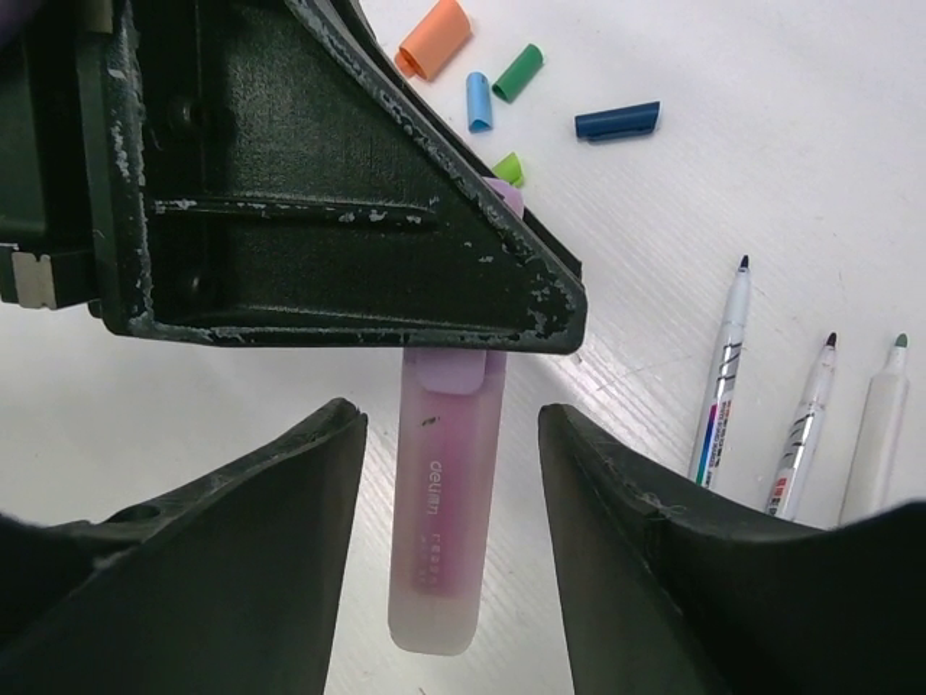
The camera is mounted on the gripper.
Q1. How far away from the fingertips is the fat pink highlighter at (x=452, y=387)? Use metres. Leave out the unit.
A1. 0.028

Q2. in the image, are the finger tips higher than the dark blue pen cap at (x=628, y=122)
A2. No

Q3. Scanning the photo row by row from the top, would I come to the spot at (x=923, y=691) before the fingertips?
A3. No

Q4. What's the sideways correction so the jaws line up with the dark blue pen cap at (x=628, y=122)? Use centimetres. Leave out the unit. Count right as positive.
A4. 8.6

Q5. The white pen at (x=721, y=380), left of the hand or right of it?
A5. right

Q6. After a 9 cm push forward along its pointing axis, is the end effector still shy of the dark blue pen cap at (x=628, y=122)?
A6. Yes

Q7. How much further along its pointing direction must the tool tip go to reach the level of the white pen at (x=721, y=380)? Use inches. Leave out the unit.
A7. 2.6

